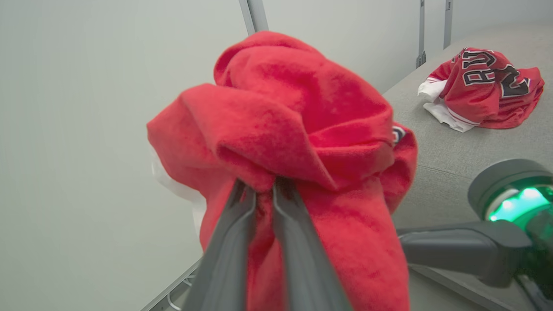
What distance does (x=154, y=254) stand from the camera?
60.1 cm

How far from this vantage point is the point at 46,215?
0.432 meters

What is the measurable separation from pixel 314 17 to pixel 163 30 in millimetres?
513

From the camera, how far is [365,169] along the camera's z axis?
91mm

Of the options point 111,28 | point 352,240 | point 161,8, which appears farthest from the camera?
point 161,8

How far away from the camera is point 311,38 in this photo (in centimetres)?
80.7

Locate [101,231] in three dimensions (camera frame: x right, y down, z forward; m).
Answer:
(-0.384, 0.167, 0.504)

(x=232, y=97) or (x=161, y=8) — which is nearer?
(x=232, y=97)

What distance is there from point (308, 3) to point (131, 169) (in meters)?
0.718

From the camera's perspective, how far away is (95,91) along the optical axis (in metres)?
0.446

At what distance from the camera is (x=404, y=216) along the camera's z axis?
0.453m

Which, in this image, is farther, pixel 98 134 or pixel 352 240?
pixel 98 134

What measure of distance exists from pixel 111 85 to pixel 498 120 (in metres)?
0.715

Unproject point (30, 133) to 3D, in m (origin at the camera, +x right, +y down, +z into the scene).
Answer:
(-0.434, -0.039, 0.392)

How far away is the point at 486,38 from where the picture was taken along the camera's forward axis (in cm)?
81.8

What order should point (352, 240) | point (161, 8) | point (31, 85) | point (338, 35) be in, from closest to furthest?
point (352, 240), point (31, 85), point (161, 8), point (338, 35)

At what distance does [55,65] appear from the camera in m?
0.396

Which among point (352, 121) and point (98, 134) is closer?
point (352, 121)

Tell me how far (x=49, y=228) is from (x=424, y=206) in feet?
2.306

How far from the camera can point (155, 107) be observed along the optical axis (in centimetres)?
52.5

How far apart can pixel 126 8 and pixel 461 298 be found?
917 millimetres

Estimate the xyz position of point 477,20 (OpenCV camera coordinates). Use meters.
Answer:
(1.028, -0.688, 1.187)

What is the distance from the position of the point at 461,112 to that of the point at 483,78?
0.197 feet
